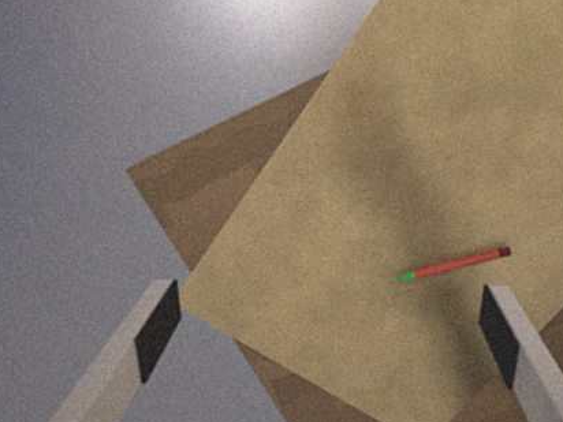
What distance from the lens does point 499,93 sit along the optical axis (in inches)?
11.54

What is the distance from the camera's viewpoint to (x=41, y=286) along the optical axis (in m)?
1.549

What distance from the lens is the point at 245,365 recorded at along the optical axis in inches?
61.93

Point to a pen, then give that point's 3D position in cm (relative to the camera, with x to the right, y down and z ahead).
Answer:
(457, 264), at (14.3, 4.3, 34.2)

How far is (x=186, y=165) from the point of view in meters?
0.349

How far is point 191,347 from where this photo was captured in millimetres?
1571

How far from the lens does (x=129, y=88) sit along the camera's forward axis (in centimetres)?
125.7

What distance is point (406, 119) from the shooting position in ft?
1.018
